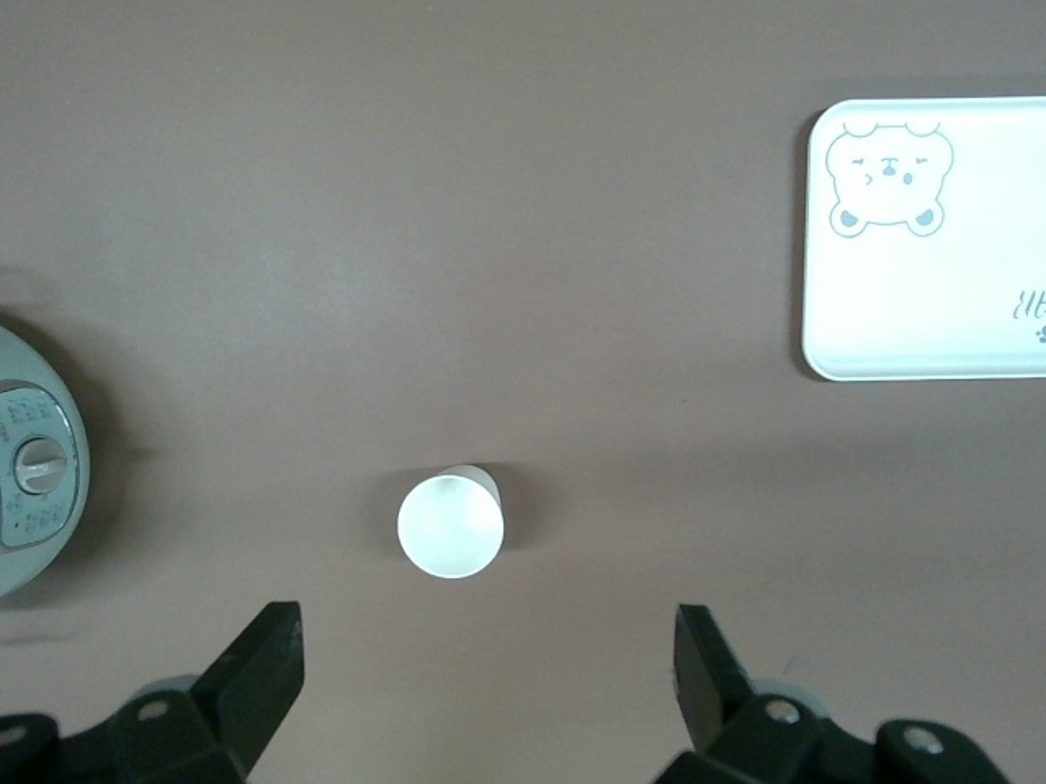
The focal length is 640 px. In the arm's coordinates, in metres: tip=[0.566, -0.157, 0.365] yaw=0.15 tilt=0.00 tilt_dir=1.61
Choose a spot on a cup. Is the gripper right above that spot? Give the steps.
Cup: at (451, 523)
Where the gripper would land: (516, 435)
Error right in the picture ≈ -0.046 m
Error up in the picture ≈ -0.053 m
Picture right, in the arm's axes = (cos(yaw), sin(yaw)) = (cos(0.15), sin(0.15)) = (0.989, 0.149)
Picture up, in the arm's axes = (-sin(yaw), cos(yaw)) = (-0.149, 0.989)
Move = error right × picture right + error up × picture up = -0.046 × (0.989, 0.149) + (-0.053) × (-0.149, 0.989) = (-0.038, -0.059) m
Goal = tip + move = (0.566, -0.157) + (-0.038, -0.059) = (0.528, -0.216) m
Length of the move = √((-0.038)² + (-0.059)²) = 0.070 m
Lined up (within 0.02 m)? 0.070 ≥ 0.02, so no
